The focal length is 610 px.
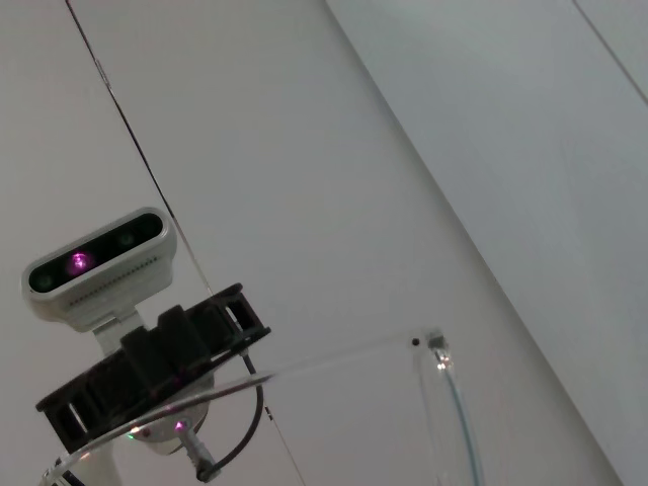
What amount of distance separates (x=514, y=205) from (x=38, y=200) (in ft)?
1.818

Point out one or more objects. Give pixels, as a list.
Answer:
- glasses [437, 354]

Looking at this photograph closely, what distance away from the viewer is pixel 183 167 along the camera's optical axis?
76.5 cm

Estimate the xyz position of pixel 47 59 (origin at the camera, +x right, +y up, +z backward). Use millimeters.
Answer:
(-351, 230, -767)

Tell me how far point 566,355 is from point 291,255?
1.169ft

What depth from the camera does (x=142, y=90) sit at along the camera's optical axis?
77.8 cm

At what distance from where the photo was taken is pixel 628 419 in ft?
2.307

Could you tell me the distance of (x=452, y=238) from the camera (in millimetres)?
809

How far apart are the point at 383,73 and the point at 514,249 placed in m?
0.290

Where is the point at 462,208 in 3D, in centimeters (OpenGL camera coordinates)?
(17.1, 4.8, -79.8)

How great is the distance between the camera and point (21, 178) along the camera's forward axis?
72.7 centimetres

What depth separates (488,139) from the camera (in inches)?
27.39

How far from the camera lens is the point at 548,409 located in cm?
78.5

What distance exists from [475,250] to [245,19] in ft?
1.433

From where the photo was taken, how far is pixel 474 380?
2.551 feet
